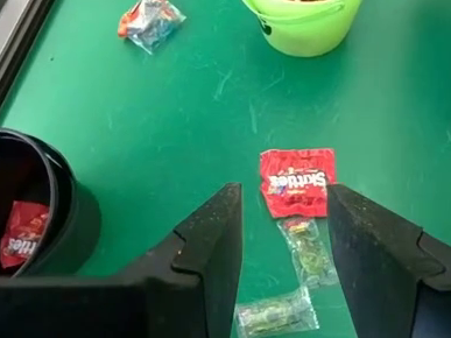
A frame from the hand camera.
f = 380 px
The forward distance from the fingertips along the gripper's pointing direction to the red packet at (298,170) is twenty-six centimetres.
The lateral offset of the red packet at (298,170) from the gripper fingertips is four centimetres to the right.
